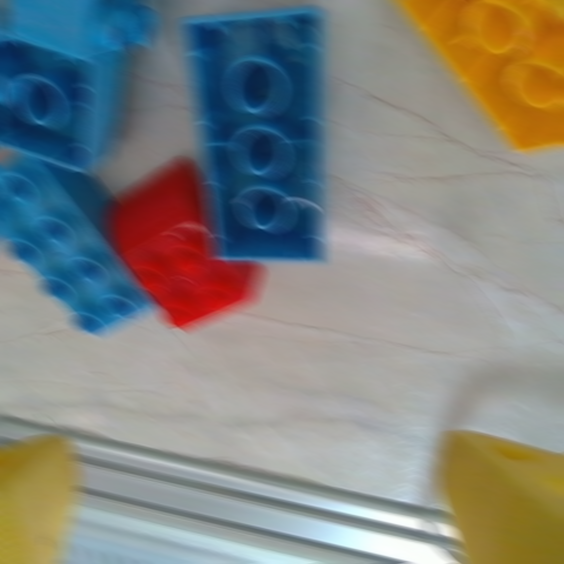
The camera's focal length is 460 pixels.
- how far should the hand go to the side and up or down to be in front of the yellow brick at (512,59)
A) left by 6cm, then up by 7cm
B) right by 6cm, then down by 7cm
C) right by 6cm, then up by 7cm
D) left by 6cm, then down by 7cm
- C
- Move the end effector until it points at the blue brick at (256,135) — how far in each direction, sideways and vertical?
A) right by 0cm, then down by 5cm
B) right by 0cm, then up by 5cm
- B
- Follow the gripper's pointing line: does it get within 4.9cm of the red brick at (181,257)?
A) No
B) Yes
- B
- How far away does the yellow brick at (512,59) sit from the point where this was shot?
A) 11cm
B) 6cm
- A
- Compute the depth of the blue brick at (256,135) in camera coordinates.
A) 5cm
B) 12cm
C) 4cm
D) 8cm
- B
